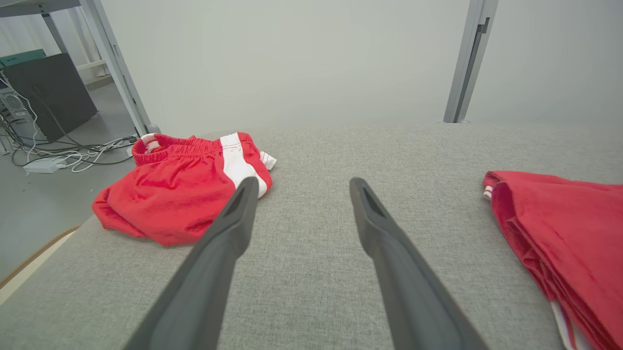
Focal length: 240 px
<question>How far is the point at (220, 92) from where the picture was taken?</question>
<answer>74.1 centimetres</answer>
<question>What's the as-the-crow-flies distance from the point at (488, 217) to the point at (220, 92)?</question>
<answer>74.9 centimetres</answer>
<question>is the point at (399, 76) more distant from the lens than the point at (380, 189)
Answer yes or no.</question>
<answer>Yes</answer>
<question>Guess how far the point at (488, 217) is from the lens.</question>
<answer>21.0 centimetres</answer>
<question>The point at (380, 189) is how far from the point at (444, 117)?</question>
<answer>55.3 centimetres</answer>
